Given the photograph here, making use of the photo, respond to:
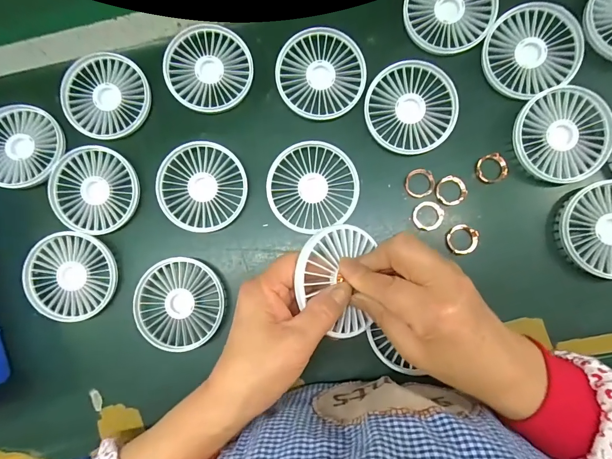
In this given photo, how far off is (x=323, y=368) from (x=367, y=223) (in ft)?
0.517

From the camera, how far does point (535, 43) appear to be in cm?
34.3

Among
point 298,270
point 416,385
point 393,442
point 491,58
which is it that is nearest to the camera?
point 393,442

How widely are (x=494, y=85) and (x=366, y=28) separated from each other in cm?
13.9

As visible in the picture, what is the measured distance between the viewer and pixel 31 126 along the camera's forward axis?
381 millimetres

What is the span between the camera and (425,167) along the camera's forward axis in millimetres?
352

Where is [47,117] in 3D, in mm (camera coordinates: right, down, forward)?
(-270, -117, 380)

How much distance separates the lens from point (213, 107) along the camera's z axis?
37.0 centimetres

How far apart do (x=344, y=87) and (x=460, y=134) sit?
0.122 m

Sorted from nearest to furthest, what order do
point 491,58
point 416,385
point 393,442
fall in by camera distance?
point 393,442 < point 416,385 < point 491,58

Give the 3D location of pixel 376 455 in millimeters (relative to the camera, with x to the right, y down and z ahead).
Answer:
(39, 126, 202)

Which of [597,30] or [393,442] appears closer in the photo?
[393,442]

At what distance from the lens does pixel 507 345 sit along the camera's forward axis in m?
0.244

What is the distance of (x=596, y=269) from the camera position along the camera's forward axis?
0.324 meters

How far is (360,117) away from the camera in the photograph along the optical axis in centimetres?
36.2

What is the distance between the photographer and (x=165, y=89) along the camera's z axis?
0.367 m

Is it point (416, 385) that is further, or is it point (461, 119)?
point (461, 119)

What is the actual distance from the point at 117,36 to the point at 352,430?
0.441 m

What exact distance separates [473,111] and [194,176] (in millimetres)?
281

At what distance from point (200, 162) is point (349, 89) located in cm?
16.5

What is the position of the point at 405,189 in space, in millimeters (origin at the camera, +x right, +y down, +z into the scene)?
(98, -39, 356)

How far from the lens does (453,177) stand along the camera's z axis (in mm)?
350
